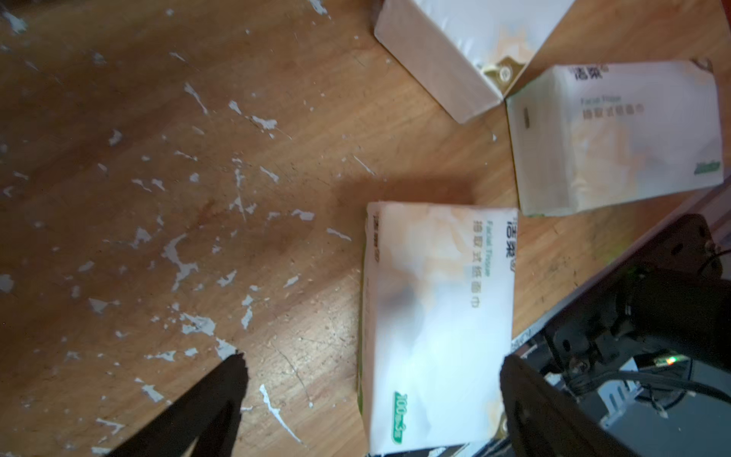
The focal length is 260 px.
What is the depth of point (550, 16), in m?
0.158
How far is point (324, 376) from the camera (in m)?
0.189
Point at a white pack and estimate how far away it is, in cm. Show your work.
Pixel: (615, 129)
Endpoints: (606, 65), (626, 201)
Span in pixels = √((626 − 606)² + (201 − 65)²) = 137 px
Real span ≈ 8.8 cm
Depth = focal length × real span / span in pixels = 260 × 8.8 / 137 = 16.7 cm
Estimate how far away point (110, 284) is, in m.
0.162
